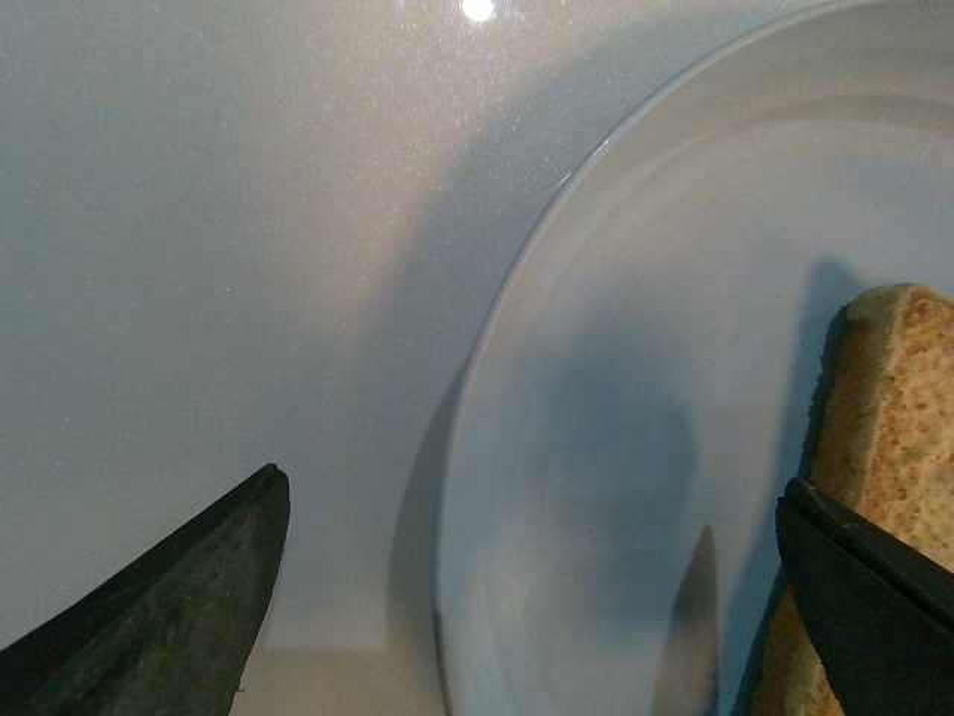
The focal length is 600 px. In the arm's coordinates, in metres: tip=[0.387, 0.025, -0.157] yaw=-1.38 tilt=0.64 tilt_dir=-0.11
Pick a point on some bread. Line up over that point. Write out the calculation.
Bread: pixel (895, 403)
Where the gripper would land: (513, 485)
Gap right in the picture ~ 0.066 m
Gap up in the picture ~ 0.017 m
Picture right, in the arm's axes = (cos(yaw), sin(yaw)) = (cos(-1.38), sin(-1.38)) = (0.190, -0.982)
Picture up, in the arm's axes = (-sin(yaw), cos(yaw)) = (0.982, 0.190)
Move = gap right * picture right + gap up * picture up = 0.066 * (0.190, -0.982) + 0.017 * (0.982, 0.190) = (0.029, -0.062) m
Goal = tip + move = (0.387, 0.025) + (0.029, -0.062) = (0.416, -0.037) m
Length of the move = sqrt(0.029**2 + (-0.062)**2) = 0.068 m
Already lined up (within 0.02 m)? 0.068 >= 0.02, so no
